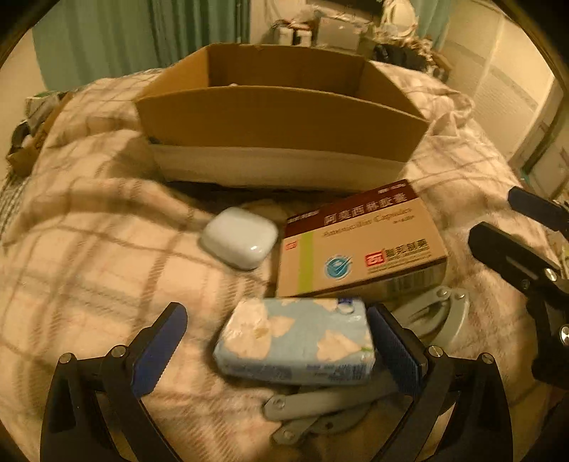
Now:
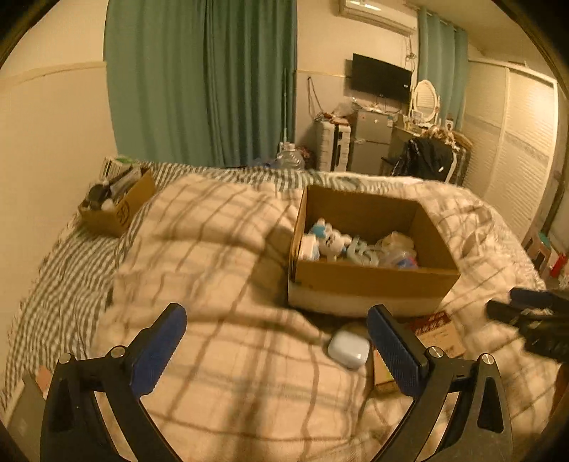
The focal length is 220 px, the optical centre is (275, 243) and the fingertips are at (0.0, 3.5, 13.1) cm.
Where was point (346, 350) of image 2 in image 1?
[231, 236]
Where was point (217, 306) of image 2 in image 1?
[60, 189]
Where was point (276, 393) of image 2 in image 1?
[84, 300]
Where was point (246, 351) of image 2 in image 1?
[71, 239]
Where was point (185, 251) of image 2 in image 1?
[69, 149]
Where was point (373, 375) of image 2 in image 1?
[276, 281]
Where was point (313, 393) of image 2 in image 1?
[143, 306]
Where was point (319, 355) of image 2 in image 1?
[186, 245]
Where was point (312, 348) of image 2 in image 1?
[183, 236]
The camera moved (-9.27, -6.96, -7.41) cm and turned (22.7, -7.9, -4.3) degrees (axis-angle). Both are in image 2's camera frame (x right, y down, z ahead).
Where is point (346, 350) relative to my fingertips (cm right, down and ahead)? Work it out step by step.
In image 1: (231, 236)
Lens distortion: too large to triangulate
Depth by eye ≈ 21.8 cm
Right of the camera ≈ 8.0 cm
Down from the camera ≈ 12.1 cm
Offset = (right, down, depth) − fingertips = (8.0, 12.1, 21.8) − (0.0, 3.5, 13.1) = (8.0, 8.6, 8.7) cm
Between the fingers? no
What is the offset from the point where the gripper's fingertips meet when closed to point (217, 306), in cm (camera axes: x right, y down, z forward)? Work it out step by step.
In image 1: (60, 189)
Lens distortion: too large to triangulate
Depth by eye ≈ 21.1 cm
Right of the camera ≈ -5.9 cm
Down from the camera ≈ 6.4 cm
Offset = (right, down, depth) − fingertips = (-5.9, 6.4, 21.1) − (0.0, 3.5, 13.1) = (-5.9, 2.9, 8.0) cm
Between the fingers? no
